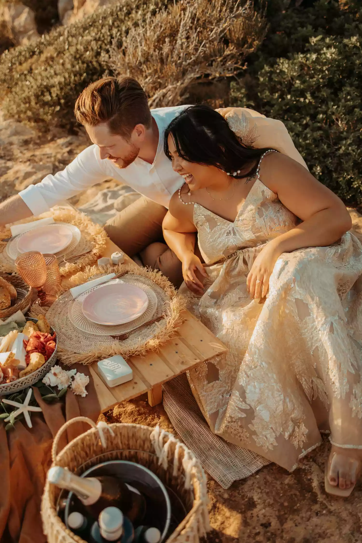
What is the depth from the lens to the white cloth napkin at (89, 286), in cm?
238.1
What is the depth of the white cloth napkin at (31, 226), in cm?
289.3
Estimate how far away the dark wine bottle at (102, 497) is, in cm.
139.3
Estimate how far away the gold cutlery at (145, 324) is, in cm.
212.9
